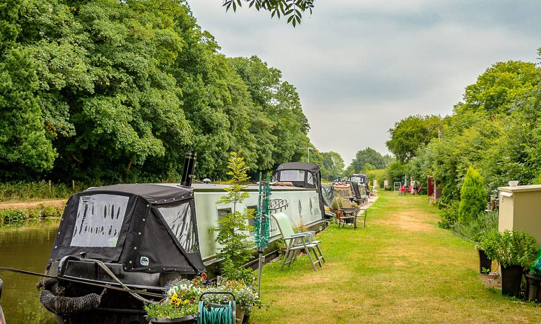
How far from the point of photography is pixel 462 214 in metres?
15.5

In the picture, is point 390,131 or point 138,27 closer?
point 138,27

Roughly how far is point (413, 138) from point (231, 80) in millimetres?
27229

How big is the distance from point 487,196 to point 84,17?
2170 centimetres

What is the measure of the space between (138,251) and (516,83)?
46454mm

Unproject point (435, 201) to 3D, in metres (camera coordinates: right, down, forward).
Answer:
(10.39, 2.47, 29.66)

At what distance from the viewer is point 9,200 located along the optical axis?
21062mm

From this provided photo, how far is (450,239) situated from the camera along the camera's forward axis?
1404 centimetres

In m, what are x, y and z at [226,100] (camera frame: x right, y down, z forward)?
(-3.60, -5.07, 38.97)

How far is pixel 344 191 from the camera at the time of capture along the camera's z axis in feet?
90.2

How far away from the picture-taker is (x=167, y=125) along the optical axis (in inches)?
1112

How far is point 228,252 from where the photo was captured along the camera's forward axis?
7.62m

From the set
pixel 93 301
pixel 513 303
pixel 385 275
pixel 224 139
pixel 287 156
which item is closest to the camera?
pixel 93 301

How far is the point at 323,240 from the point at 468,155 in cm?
940

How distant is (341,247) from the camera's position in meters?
12.6

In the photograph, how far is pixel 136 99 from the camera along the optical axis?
25.9 meters

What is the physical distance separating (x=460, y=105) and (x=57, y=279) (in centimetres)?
5220

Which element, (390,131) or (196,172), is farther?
(390,131)

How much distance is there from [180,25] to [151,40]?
321 inches

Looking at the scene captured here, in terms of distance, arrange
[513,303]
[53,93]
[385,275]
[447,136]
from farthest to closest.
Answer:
[447,136] → [53,93] → [385,275] → [513,303]

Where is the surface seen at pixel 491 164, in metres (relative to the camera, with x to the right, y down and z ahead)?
(6.88, 0.08, 14.68)

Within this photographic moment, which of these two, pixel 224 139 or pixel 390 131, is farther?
pixel 390 131

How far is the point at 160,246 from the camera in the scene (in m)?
6.09
